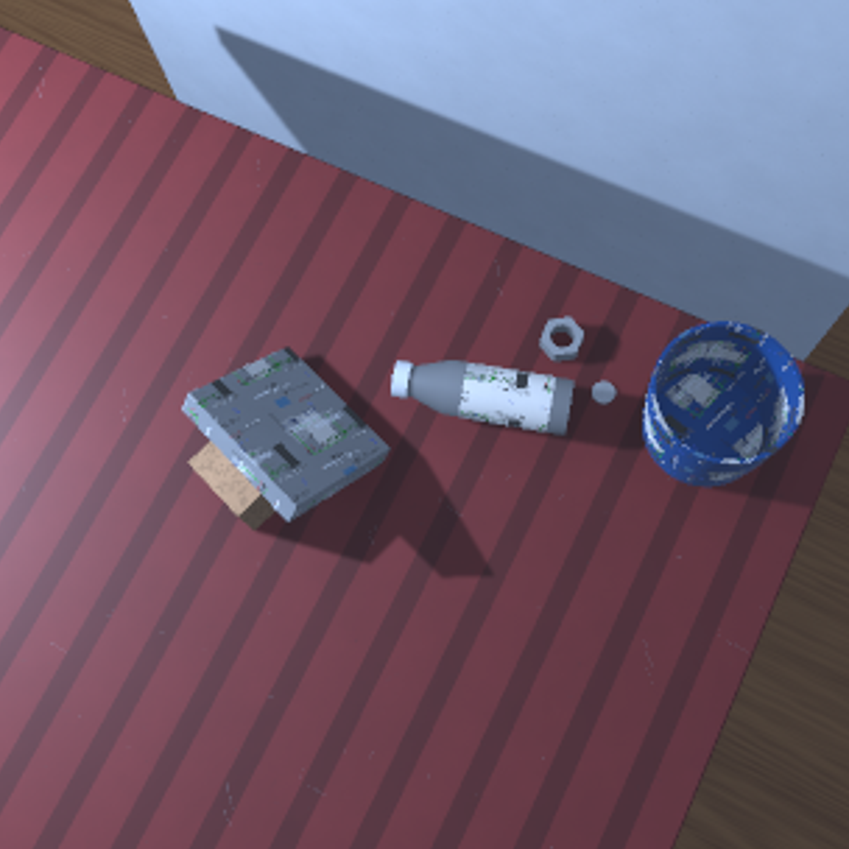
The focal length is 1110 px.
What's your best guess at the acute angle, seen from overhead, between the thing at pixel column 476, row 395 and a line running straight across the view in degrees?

11 degrees

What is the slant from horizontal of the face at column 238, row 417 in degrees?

36 degrees

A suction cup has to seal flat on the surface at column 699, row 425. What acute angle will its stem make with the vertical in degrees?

0 degrees

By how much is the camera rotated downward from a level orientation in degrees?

74 degrees

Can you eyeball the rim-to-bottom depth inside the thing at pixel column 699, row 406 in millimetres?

95 mm

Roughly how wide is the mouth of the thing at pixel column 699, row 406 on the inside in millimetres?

104 mm

